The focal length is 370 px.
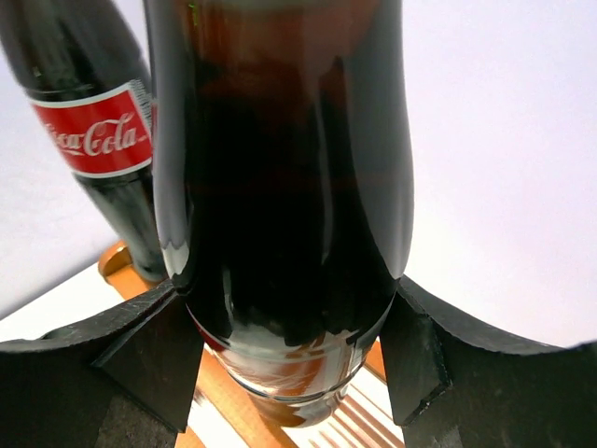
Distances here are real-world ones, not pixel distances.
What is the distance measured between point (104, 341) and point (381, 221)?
6.1cm

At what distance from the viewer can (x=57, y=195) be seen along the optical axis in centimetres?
60.2

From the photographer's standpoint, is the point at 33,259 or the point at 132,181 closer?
the point at 132,181

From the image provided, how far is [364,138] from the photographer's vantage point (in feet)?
0.23

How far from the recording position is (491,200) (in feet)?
1.05

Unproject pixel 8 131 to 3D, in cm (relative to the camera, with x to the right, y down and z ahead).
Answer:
(-41.9, -12.8, 51.2)

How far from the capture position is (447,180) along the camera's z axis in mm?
341

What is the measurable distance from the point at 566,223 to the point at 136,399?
1.036ft

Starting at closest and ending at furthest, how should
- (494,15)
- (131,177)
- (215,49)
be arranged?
(215,49), (131,177), (494,15)

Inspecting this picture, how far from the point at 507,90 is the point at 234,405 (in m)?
0.28

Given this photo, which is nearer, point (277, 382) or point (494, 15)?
point (277, 382)

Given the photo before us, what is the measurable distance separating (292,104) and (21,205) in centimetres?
67.6

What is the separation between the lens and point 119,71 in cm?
17.6

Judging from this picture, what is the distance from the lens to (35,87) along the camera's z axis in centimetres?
17.1

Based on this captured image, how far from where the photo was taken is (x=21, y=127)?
1.709 ft

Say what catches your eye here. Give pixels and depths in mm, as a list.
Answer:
- orange rail (219, 398): 233 mm

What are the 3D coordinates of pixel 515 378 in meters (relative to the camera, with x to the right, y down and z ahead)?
(0.028, 0.021, 0.048)

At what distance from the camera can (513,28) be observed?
0.24 m
